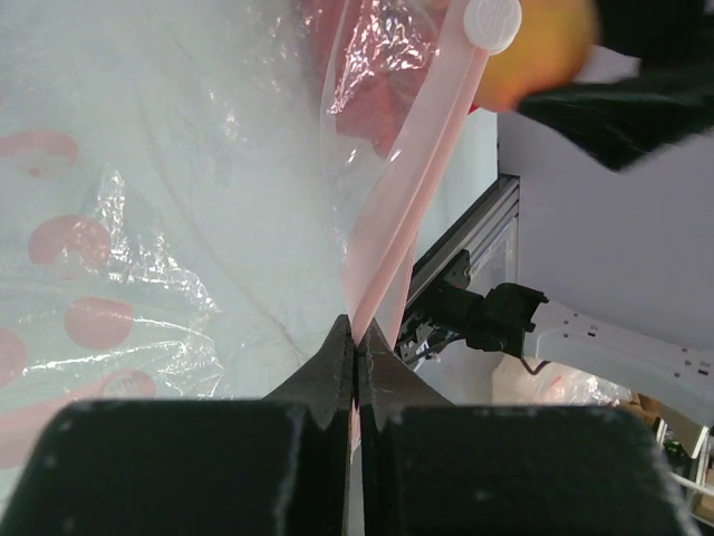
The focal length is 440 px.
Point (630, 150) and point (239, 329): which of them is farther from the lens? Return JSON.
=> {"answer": "point (239, 329)"}
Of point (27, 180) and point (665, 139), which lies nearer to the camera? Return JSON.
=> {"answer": "point (27, 180)"}
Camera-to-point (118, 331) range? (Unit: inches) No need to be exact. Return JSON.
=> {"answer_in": 10}
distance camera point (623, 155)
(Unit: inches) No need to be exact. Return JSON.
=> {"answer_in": 10}
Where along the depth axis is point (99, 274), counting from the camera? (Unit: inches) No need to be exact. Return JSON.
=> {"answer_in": 9}
